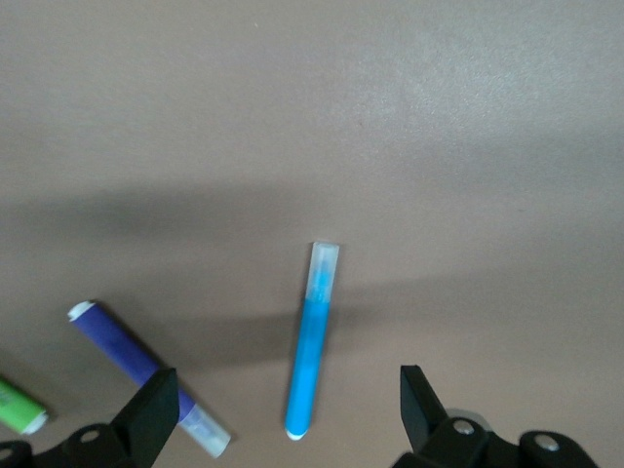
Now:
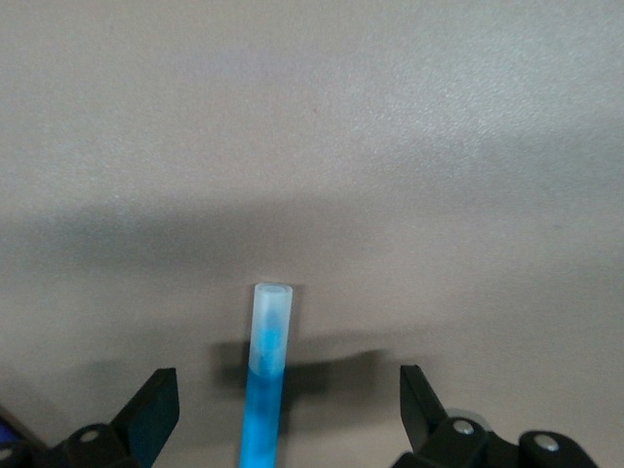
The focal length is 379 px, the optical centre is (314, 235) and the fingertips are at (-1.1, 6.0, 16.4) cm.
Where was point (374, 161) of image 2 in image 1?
[399, 159]
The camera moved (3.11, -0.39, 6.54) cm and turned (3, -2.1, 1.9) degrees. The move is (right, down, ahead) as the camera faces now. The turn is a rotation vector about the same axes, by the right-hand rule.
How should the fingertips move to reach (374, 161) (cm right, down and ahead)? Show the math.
Same point in image 1: (399, 159)
Lens distortion: small
Corrected for the turn = (399, 159) rotated by (-3, 2.1, -1.9) degrees = (411, 176)
Shift in x = 411 - 374 = 37 px
Pixels from centre = 411 - 314 = 97 px
Depth = (focal length * move right - pixels from centre * move ahead) / shift = (379 * 3.11 - 97 * 6.54) / 37 = (1178.69 - 634.38) / 37 = 544.31 / 37 = 14.7 cm
Right of the camera = (x - centre x) * depth / focal length = (374 - 314) * 14.7 / 379 = 2.3 cm
Down from the camera = (y - centre y) * depth / focal length = (161 - 235) * 14.7 / 379 = -2.9 cm
Offset = (right, down, depth) - fingertips = (2.3, -2.9, 14.7) - (-1.1, 6.0, 16.4) = (3.4, -8.9, -1.7) cm
Between the fingers? no
